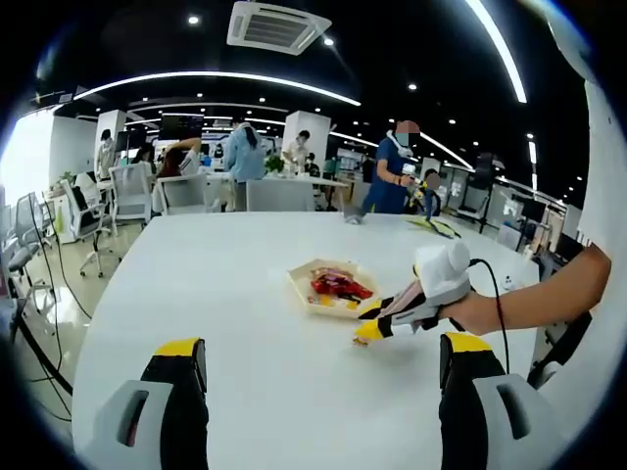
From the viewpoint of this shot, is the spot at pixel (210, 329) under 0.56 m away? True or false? true
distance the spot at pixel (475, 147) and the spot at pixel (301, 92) 4.96 m
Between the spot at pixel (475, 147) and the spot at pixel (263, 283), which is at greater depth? the spot at pixel (475, 147)
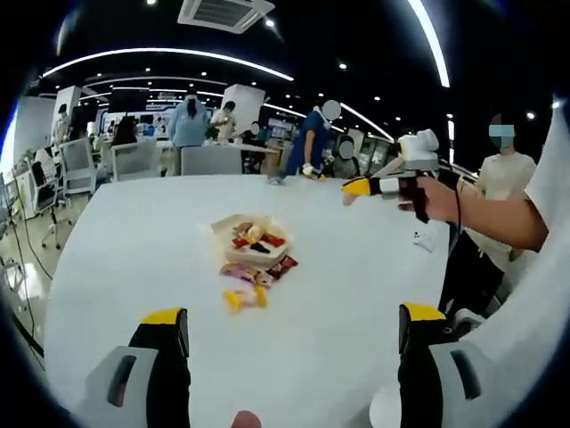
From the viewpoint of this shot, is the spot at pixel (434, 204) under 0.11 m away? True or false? false
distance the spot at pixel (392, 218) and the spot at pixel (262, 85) 5.67 m
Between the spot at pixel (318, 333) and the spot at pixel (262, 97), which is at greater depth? the spot at pixel (262, 97)
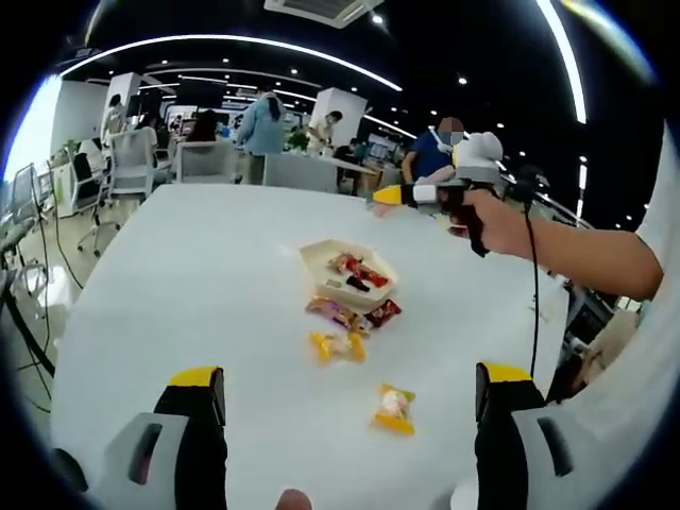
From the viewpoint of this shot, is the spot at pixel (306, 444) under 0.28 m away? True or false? true
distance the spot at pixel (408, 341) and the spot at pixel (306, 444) 0.24 m
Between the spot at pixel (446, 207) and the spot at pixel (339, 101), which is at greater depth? the spot at pixel (339, 101)
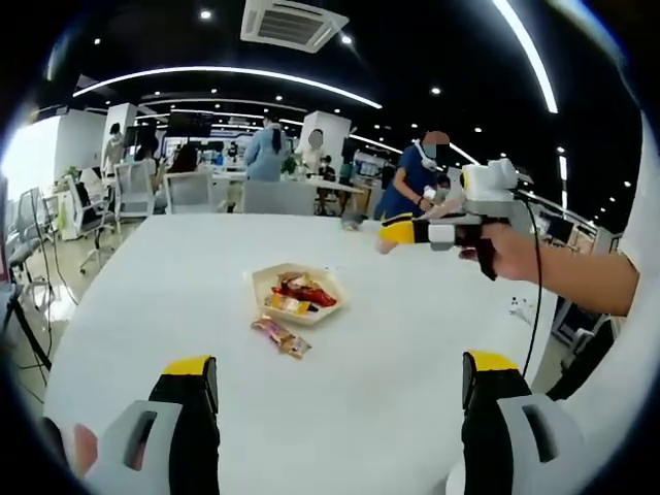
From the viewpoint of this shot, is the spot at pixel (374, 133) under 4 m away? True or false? false
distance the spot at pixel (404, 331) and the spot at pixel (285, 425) 0.31 m
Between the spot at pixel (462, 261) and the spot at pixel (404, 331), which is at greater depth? the spot at pixel (462, 261)
